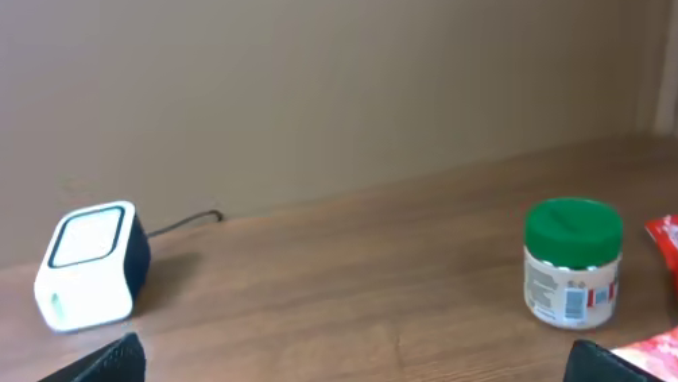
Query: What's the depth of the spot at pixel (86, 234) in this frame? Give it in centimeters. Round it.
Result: Estimated at 48 centimeters.
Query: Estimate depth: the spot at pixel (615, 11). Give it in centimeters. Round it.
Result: It's roughly 58 centimeters from the lens.
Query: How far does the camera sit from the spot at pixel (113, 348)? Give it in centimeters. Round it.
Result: Looks like 9 centimeters.
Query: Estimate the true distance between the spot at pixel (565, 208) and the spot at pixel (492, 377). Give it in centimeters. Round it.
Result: That's roughly 14 centimeters.
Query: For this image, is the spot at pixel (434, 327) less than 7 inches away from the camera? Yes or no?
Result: No
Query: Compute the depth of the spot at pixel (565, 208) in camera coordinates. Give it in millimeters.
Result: Roughly 334 millimeters from the viewpoint.
